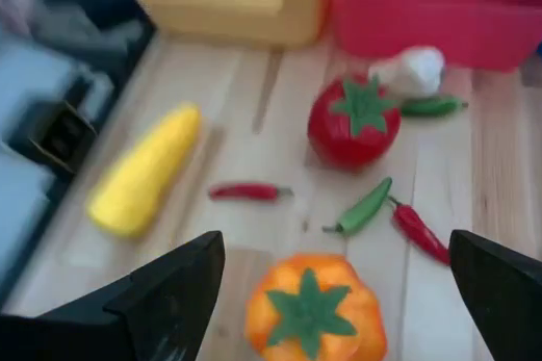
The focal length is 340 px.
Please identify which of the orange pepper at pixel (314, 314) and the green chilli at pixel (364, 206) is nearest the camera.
Pretty sure it's the orange pepper.
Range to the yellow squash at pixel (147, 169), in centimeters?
Somewhere near 24.9 centimeters.
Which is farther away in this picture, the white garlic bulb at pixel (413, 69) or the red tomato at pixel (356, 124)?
The white garlic bulb is further.
